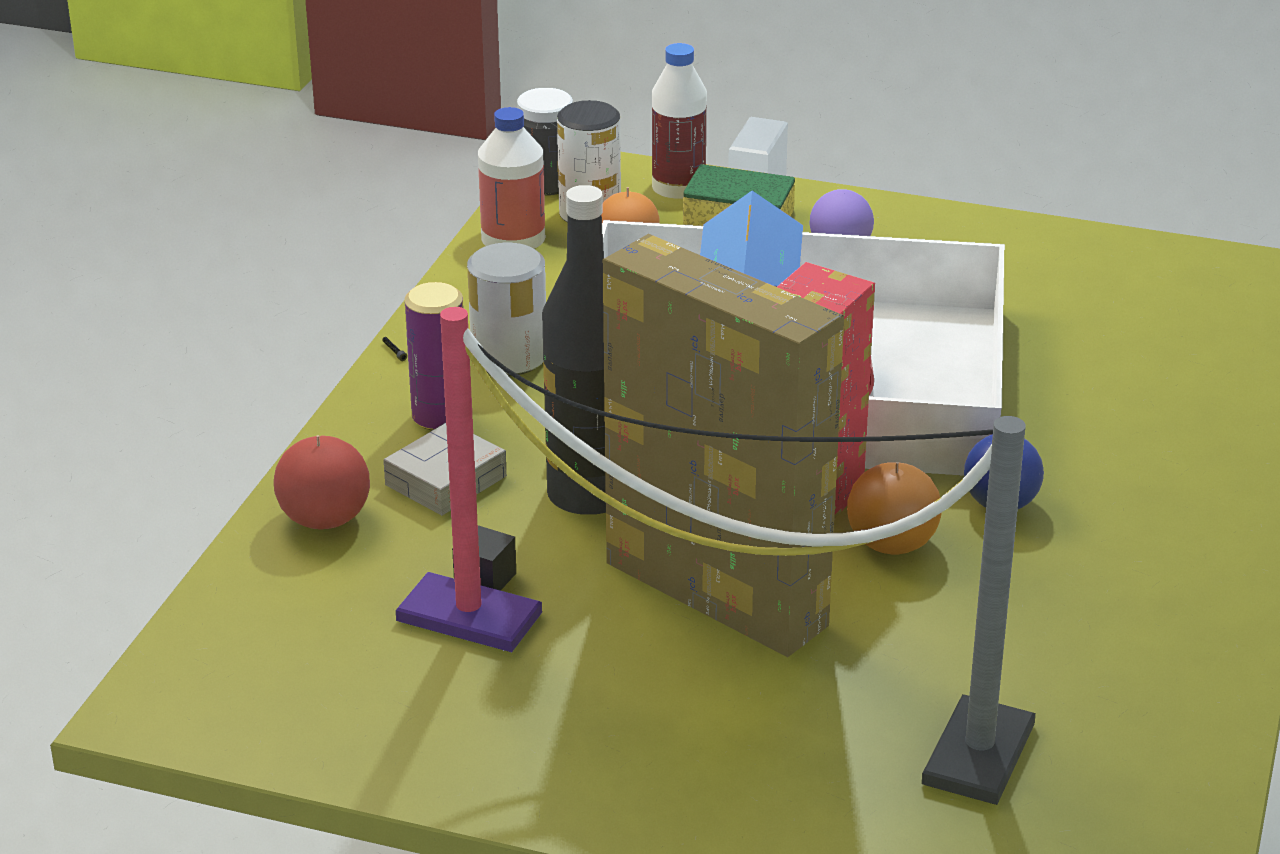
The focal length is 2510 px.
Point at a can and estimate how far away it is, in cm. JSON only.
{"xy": [588, 149], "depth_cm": 260.5}
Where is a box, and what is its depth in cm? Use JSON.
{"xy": [725, 380], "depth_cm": 195.9}
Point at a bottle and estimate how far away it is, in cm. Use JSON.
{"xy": [577, 354], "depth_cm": 213.1}
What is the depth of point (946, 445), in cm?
225.7
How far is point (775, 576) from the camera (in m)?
2.019
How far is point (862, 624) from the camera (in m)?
2.089
